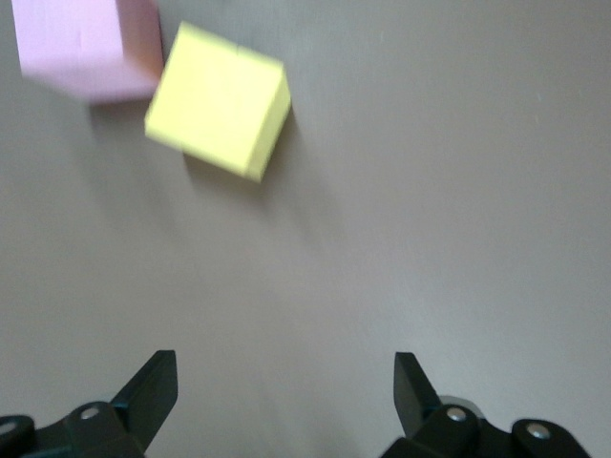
Picture this frame reflected across its vertical center line. On which side of the pink block located at <94, 50>, left or right, does the yellow block located at <221, 100> land?
left
To back off from the pink block located at <94, 50>, should the gripper head right or left in the camera's view?
right
